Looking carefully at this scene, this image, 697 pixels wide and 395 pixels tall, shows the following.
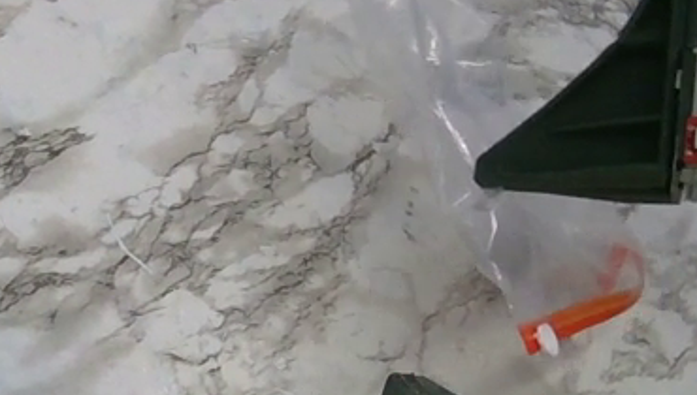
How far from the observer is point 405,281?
0.495 m

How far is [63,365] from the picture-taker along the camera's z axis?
0.362 metres

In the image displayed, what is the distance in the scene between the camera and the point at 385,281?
0.487 metres

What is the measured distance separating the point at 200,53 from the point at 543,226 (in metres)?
0.244

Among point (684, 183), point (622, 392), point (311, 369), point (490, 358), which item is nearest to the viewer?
point (684, 183)

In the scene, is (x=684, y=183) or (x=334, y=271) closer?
(x=684, y=183)

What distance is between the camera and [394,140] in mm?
556

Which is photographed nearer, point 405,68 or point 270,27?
point 270,27

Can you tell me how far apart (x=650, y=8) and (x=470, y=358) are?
206 millimetres

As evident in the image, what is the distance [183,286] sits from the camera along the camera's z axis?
1.372 ft

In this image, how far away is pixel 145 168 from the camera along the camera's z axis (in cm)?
44.7

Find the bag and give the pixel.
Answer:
(479,149)

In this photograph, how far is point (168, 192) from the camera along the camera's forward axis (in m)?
0.446

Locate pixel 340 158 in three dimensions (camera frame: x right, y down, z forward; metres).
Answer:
(-0.007, -0.023, 0.523)

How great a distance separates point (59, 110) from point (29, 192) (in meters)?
0.060

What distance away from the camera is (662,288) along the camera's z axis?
60.2 cm

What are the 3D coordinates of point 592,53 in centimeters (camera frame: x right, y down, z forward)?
(19.0, -11.3, 72.4)

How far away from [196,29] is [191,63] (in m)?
0.030
